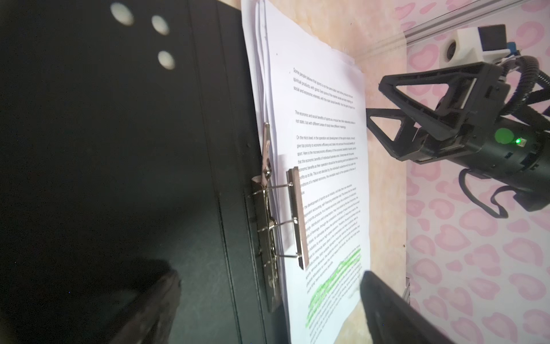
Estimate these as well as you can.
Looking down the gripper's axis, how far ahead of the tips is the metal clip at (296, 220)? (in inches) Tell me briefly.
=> The metal clip at (296, 220) is 1.7 inches ahead.
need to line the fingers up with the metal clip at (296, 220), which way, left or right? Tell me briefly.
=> From what I can see, right.
